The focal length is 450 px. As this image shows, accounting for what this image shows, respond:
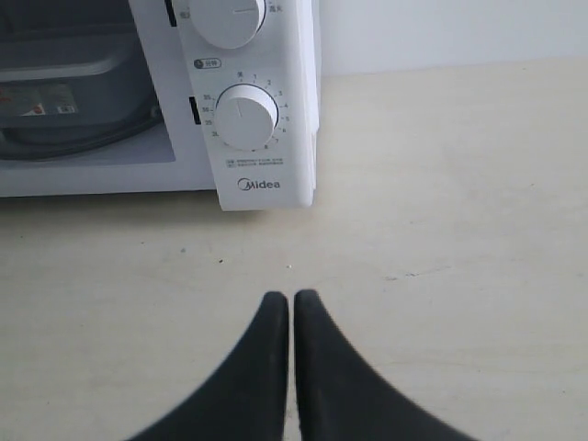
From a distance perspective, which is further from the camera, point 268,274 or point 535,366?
point 268,274

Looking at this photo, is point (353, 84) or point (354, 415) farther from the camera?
point (353, 84)

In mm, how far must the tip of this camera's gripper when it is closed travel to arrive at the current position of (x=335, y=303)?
220

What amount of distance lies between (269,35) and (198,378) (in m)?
0.228

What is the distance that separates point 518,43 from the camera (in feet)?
2.010

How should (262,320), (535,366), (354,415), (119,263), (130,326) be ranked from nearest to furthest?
(354,415) < (262,320) < (535,366) < (130,326) < (119,263)

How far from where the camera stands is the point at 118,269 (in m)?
0.386

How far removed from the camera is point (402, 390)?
0.903ft

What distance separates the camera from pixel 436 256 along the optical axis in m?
0.360

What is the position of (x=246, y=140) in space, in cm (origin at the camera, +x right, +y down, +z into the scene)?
(-3.3, -4.5, 33.4)

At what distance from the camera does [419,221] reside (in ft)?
1.296

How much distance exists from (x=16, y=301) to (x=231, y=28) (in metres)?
0.278

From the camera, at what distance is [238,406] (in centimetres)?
6.7

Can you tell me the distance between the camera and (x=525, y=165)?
1.454 ft

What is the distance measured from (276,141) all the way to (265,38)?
78 mm

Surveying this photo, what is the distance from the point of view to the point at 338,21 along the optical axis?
1.994 feet

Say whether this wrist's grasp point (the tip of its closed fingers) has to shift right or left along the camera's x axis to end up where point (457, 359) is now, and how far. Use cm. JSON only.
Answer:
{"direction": "right", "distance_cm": 10.5}

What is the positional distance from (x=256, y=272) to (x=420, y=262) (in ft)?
0.427

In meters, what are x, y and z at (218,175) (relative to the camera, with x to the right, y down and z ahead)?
(-0.061, -0.021, 0.373)

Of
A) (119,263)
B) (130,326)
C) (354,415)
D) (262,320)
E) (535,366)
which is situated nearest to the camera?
(354,415)

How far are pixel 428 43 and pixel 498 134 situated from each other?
7.60 inches

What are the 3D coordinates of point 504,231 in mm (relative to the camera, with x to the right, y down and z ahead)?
(175, 24, 375)

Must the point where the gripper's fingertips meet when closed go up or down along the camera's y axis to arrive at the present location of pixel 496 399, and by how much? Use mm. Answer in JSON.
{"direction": "down", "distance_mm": 83}

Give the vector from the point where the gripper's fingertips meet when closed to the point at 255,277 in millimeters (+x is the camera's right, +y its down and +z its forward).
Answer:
(-28, 29, 242)

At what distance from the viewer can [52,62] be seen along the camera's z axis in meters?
0.437

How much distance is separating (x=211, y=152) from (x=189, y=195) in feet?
0.381

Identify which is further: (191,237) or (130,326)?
(191,237)
